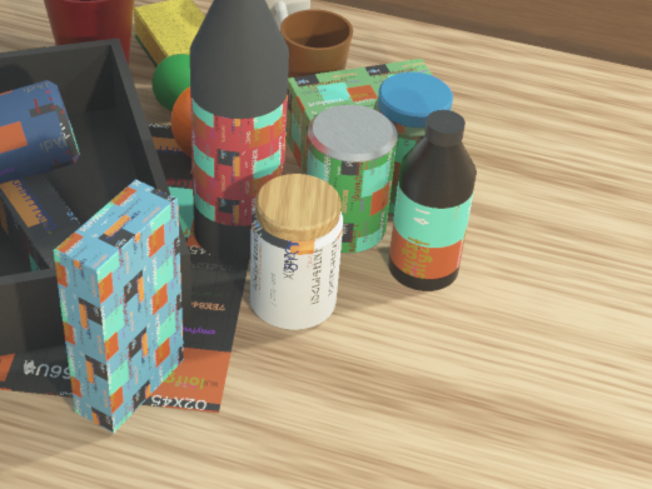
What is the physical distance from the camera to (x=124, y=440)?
892 millimetres

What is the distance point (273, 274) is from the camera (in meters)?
0.939

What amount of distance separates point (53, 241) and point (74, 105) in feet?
0.746

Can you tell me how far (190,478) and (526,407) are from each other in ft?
0.863

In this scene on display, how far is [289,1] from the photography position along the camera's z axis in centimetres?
119.8

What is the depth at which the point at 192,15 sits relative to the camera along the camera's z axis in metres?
1.245

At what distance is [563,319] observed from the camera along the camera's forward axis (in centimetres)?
100.9

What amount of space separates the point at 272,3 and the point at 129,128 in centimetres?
20.5

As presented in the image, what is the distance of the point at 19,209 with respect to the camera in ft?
3.285

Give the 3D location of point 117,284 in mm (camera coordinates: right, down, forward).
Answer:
(-139, 27, 810)

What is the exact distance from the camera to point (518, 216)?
110.0cm

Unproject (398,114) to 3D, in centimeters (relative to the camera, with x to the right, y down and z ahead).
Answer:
(6.0, -10.8, 101.7)

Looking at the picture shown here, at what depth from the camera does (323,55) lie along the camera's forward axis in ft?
3.679

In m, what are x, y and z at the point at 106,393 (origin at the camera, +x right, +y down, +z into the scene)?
(-0.155, 0.106, 0.864)

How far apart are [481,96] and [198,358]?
1.470 ft

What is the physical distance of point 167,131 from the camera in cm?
115.9
